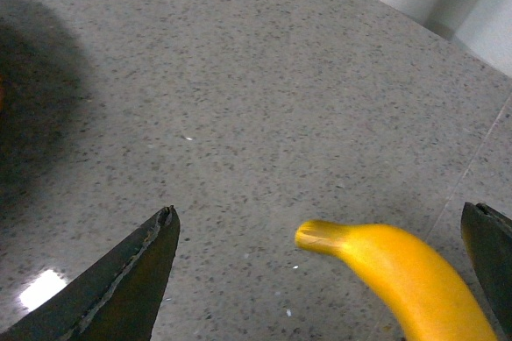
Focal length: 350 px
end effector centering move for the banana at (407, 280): 0.053 m to the right and 0.075 m down
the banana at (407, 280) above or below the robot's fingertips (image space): below
